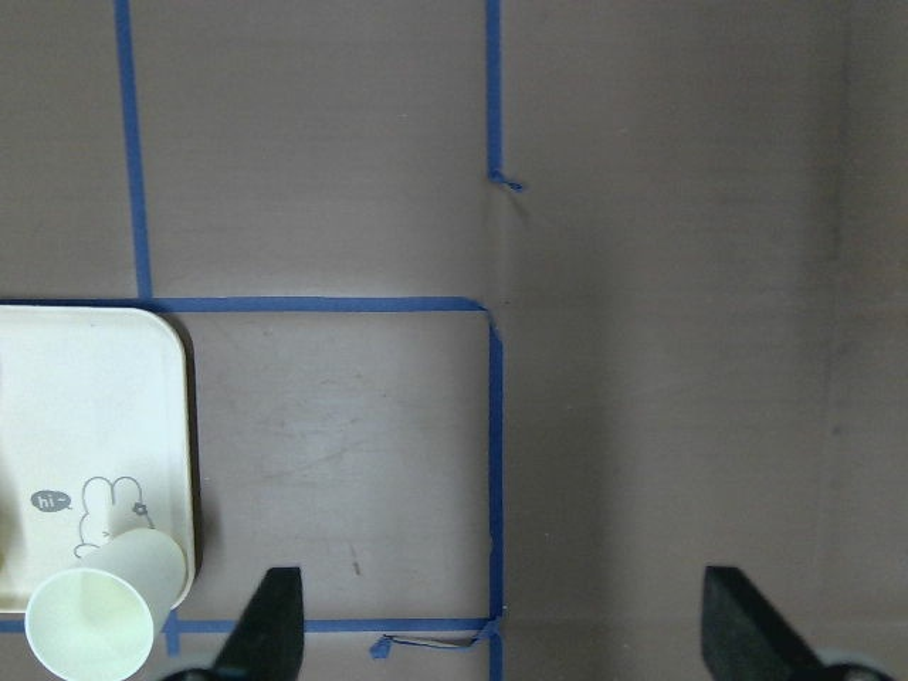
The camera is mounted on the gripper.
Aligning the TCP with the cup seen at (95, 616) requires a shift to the left.
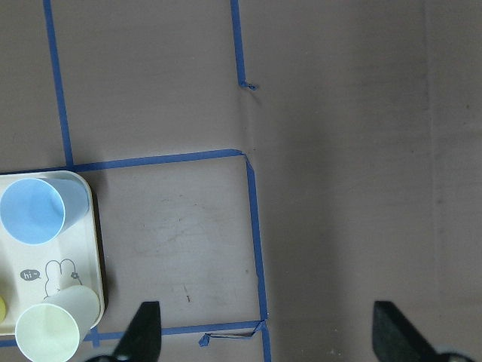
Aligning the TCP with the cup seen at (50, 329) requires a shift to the left.
